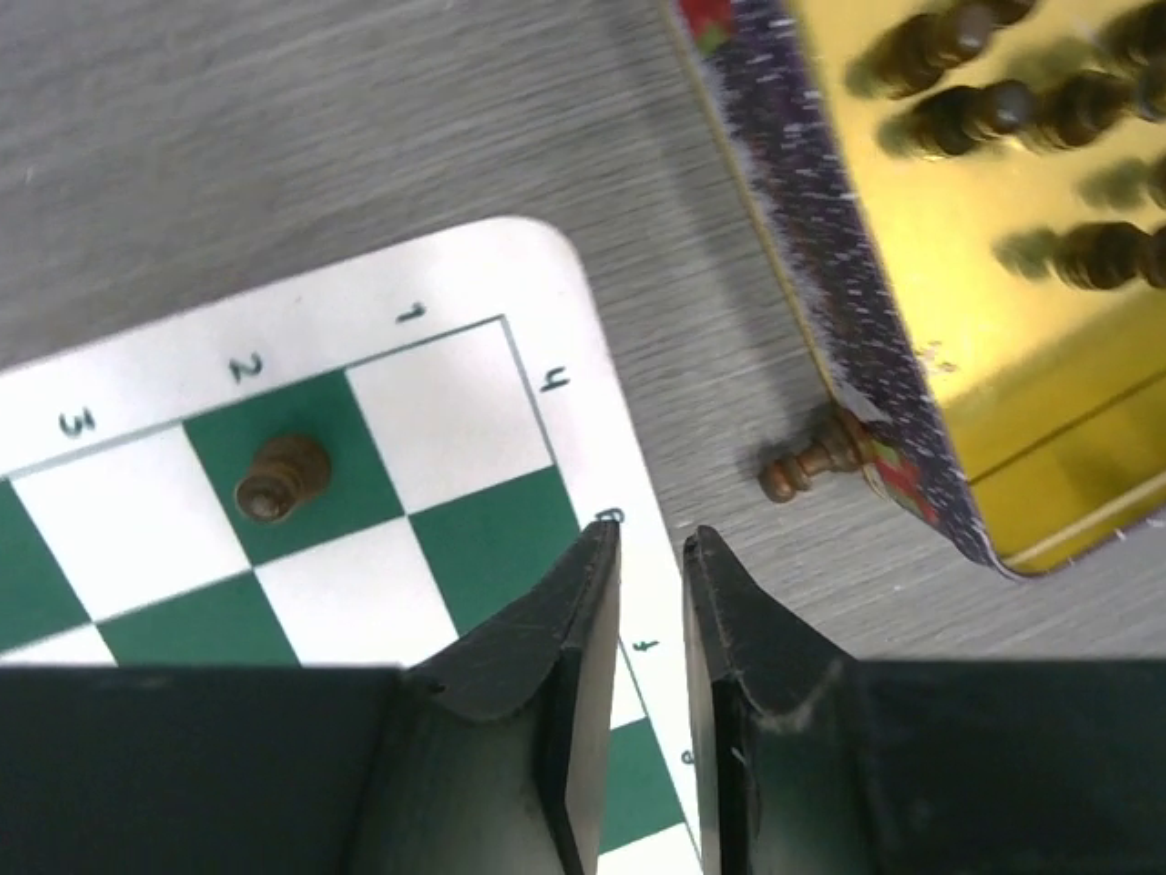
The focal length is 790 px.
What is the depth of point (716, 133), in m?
0.177
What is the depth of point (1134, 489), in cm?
16.9
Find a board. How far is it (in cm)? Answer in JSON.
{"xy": [418, 354], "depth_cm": 17.7}
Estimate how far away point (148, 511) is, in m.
0.174
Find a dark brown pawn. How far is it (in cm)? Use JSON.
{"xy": [964, 117], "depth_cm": 16.7}
